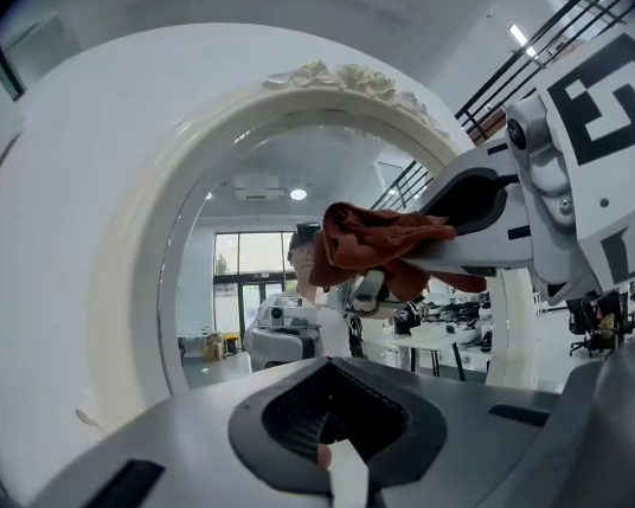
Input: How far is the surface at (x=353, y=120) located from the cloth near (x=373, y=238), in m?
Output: 0.253 meters
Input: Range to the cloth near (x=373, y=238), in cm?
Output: 10.9 centimeters
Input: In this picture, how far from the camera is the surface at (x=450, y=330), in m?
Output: 1.630 meters
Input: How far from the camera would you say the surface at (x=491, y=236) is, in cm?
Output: 7.9 centimeters
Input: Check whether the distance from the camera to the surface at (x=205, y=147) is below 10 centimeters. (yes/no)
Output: No
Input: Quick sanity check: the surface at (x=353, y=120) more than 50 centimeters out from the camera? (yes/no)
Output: No
